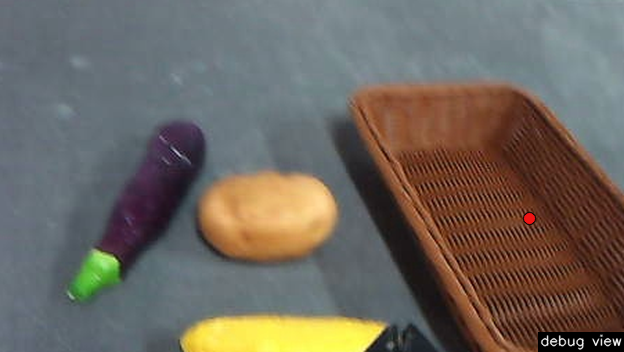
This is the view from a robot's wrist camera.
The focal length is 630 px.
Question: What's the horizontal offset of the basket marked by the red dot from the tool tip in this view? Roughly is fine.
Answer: right 4 in

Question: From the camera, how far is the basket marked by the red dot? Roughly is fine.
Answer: 22 in

